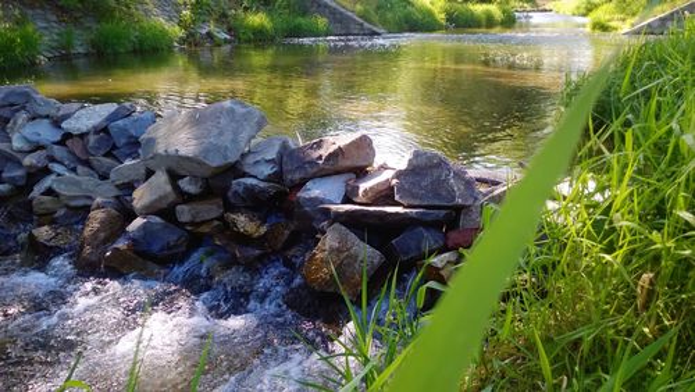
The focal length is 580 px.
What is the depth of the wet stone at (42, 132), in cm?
434.4
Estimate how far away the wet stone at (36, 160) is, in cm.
411.3
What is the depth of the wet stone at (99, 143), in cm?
420.3
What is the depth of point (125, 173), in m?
3.807
